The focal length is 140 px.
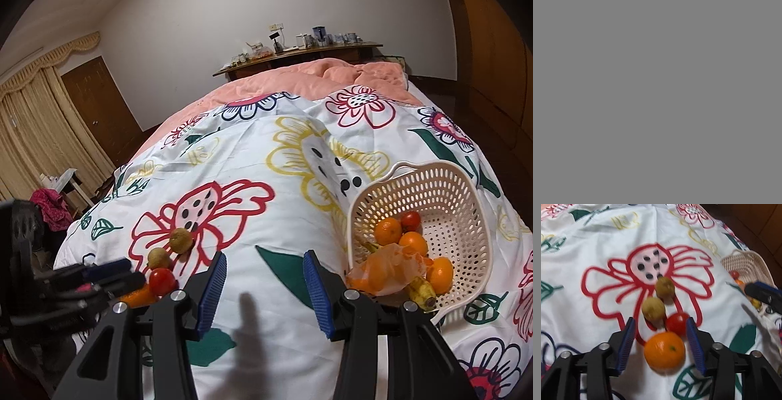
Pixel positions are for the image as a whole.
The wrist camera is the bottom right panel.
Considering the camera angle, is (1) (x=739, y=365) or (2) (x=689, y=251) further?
(2) (x=689, y=251)

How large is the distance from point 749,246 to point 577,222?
2.15 m

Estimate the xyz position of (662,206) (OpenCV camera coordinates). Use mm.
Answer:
(5, -309, 363)

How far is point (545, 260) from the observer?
131 mm

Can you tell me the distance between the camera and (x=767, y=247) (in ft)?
4.29

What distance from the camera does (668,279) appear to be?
169 mm

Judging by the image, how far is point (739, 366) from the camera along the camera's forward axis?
0.216ft

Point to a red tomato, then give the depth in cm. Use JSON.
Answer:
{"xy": [677, 323], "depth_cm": 14.1}

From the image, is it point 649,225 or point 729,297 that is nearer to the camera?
point 729,297

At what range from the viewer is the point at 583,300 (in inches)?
5.38

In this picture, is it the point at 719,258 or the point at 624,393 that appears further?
the point at 719,258

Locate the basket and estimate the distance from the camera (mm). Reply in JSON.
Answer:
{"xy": [743, 261], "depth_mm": 341}

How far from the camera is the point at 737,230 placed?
1735 mm

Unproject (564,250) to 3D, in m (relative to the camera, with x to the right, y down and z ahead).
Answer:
(-0.155, -0.076, 0.162)

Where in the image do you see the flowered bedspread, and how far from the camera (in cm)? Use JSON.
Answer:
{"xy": [573, 252], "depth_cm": 16.5}

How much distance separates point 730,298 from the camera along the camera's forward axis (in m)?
0.17

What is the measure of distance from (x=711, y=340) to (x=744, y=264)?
1.206ft

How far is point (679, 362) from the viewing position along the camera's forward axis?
0.397ft

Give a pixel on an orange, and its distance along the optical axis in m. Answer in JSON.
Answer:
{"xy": [665, 350], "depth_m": 0.117}

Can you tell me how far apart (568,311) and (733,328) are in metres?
0.19

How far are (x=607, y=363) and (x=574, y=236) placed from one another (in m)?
0.23
